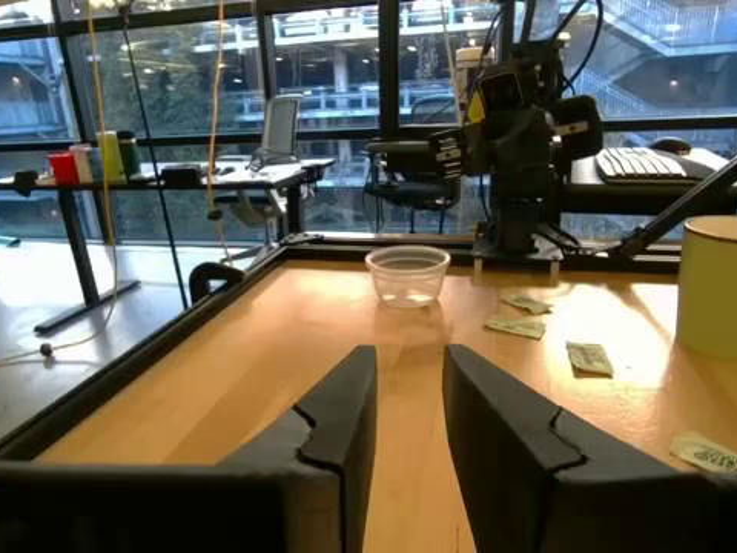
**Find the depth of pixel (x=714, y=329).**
0.47 m

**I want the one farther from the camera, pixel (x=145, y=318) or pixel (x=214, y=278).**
Pixel (x=145, y=318)

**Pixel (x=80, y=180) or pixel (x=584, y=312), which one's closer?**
Pixel (x=584, y=312)

